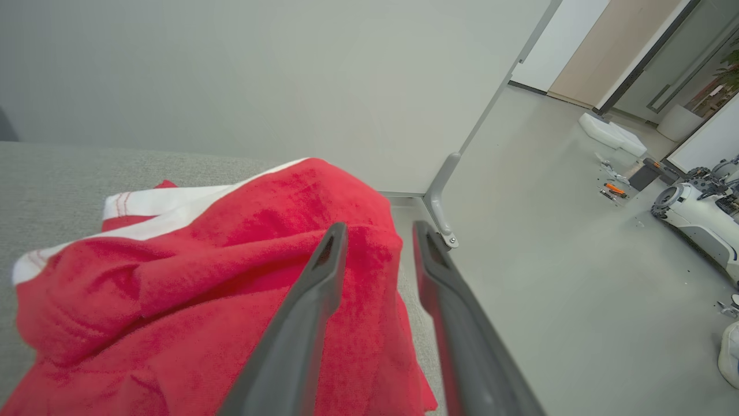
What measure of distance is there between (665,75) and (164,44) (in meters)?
4.155

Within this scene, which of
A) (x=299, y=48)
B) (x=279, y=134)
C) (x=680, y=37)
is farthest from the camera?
(x=680, y=37)

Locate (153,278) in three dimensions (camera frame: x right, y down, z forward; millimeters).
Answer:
(-93, 31, 121)

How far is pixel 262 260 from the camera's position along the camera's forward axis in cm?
12.8

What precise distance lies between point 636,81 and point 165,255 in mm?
4011

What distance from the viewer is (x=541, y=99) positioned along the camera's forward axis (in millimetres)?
2500

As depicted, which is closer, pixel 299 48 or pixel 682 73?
pixel 299 48

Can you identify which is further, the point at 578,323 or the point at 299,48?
the point at 578,323

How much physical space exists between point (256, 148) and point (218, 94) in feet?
0.438

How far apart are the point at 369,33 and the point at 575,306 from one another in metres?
0.900

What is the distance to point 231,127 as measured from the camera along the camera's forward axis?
57.9cm

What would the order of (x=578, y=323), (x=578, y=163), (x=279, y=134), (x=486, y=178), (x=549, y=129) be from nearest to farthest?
(x=279, y=134) → (x=578, y=323) → (x=486, y=178) → (x=578, y=163) → (x=549, y=129)

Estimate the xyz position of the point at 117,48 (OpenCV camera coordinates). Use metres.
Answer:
(-0.401, -0.252, 0.435)

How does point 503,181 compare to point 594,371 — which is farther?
point 503,181

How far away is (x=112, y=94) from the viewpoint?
480 mm

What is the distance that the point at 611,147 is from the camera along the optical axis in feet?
6.816

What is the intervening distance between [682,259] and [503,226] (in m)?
0.953

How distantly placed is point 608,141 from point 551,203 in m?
1.389

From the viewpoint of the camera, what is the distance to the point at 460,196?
3.494ft

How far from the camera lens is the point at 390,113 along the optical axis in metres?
0.646

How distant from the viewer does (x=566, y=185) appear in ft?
4.608

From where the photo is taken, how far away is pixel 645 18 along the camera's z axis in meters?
2.375

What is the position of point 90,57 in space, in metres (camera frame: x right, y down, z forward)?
(-0.446, -0.240, 0.434)
